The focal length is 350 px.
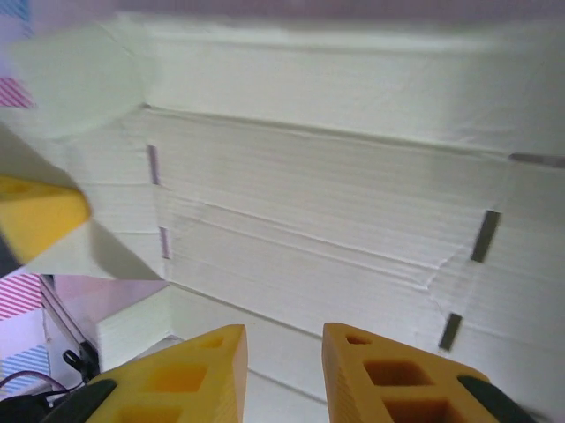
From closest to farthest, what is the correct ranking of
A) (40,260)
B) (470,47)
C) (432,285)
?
(470,47)
(432,285)
(40,260)

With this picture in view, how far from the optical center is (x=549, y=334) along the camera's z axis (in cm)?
13.4

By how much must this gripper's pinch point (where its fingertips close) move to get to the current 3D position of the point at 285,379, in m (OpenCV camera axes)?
(0.003, 0.081, 0.147)

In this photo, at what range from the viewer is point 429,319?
0.164 metres

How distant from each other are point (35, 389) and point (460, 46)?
88.0 centimetres

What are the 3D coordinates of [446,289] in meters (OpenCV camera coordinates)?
(0.077, 0.035, 0.158)

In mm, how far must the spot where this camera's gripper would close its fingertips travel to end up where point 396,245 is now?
98

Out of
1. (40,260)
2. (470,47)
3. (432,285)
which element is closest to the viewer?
(470,47)

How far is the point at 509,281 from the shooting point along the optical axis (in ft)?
0.461

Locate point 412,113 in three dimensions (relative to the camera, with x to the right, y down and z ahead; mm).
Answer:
(60, -44, 153)

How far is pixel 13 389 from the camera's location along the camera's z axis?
0.672 m

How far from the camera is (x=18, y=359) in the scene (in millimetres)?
687

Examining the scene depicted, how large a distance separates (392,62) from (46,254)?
0.203 metres

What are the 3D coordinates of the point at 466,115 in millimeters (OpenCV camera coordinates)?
(77, -40, 141)

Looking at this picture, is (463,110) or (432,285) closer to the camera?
(463,110)

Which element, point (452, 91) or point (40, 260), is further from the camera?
point (40, 260)

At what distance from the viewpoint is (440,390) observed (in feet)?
0.193

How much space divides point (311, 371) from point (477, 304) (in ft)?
0.386

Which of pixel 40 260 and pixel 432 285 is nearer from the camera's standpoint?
pixel 432 285

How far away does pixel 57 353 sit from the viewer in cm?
66.0

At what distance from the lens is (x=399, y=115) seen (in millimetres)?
157

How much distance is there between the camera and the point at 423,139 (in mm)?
153

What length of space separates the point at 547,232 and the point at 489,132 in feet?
0.144

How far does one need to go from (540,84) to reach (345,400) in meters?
0.131

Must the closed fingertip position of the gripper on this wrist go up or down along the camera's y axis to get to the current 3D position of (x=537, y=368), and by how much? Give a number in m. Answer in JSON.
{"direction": "down", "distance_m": 0.027}

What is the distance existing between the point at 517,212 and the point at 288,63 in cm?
13.2

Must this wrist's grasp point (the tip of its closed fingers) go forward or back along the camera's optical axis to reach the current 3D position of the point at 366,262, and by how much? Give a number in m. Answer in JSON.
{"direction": "forward", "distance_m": 0.089}
